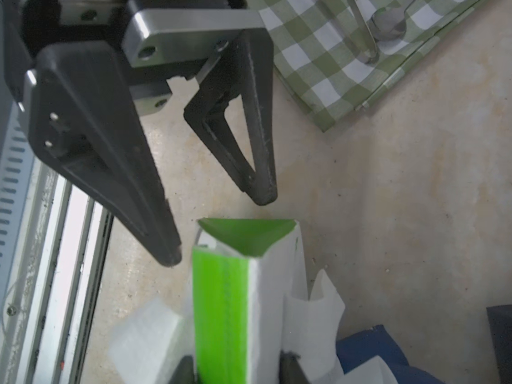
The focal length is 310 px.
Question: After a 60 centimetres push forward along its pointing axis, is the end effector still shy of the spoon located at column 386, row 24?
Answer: No.

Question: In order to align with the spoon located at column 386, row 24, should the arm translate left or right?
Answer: Right.

